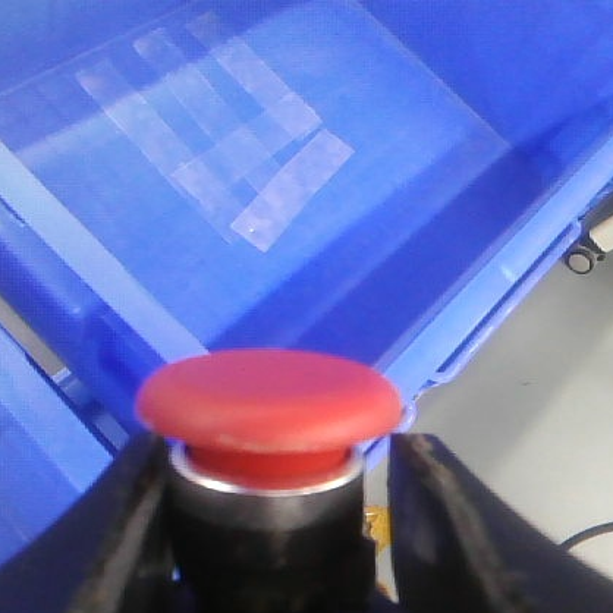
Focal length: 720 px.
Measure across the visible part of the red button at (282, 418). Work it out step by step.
True size ~ 3.3 cm
Endpoints: (141, 418), (399, 418)
Size in pixels = 399 - 141 = 258 px
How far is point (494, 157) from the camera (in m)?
0.592
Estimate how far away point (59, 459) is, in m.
0.234
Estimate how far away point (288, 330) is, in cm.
47.1
